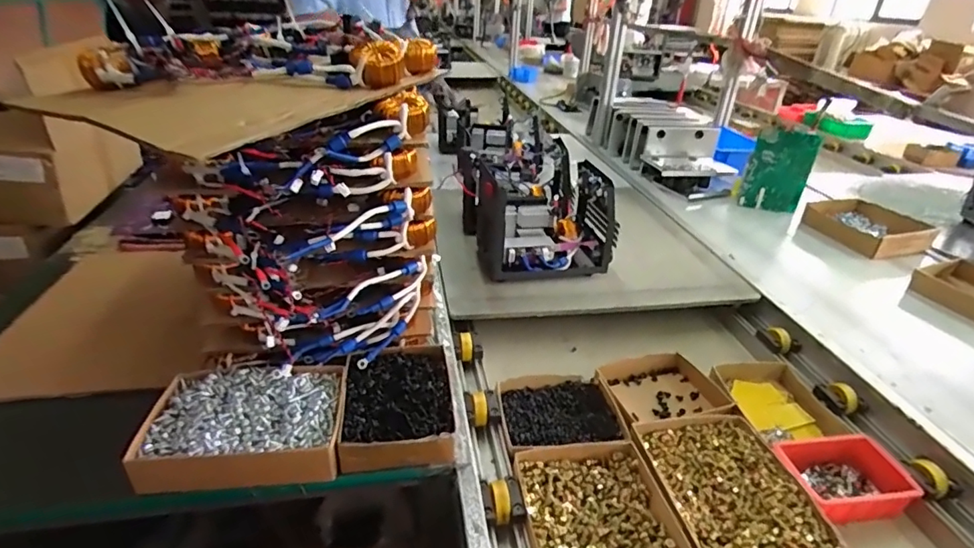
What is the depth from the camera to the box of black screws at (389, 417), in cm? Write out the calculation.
Opposite edges: (396, 349), (396, 468)
True size across the view ≈ 15.0 cm
Size in the image = 468 - 349 = 119 px
Focal length ≈ 510 px
Distance from the camera = focal length × true size / size in the image = 510 × 15.0 / 119 = 64.3 cm
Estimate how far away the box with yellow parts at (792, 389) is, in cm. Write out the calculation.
Opposite edges: (709, 375), (852, 433)
True size across the view ≈ 24.2 cm
Size in the image = √((852 - 709)² + (433 - 375)²) = 154 px
Distance from the camera = focal length × true size / size in the image = 510 × 24.2 / 154 = 80.1 cm
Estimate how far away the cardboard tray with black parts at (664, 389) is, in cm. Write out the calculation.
Opposite edges: (597, 369), (733, 406)
True size across the view ≈ 22.5 cm
Size in the image = √((733 - 597)² + (406 - 369)²) = 141 px
Distance from the camera = focal length × true size / size in the image = 510 × 22.5 / 141 = 81.4 cm
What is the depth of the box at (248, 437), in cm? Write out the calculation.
Opposite edges: (133, 437), (342, 423)
True size across the view ≈ 25.2 cm
Size in the image = √((342 - 133)² + (437 - 423)²) = 209 px
Distance from the camera = focal length × true size / size in the image = 510 × 25.2 / 209 = 61.5 cm
